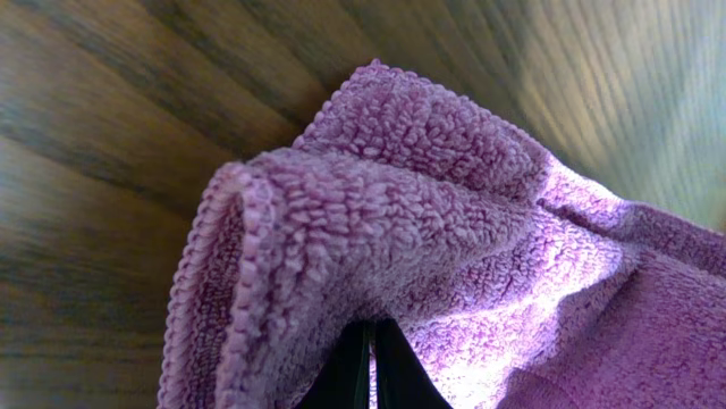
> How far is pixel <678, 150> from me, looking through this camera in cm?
approximately 19.8 centimeters
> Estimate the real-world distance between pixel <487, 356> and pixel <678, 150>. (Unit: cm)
approximately 16.6 centimeters
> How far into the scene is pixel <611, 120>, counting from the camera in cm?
approximately 14.2 centimeters
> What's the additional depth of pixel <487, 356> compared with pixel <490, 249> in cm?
approximately 3.6 centimeters
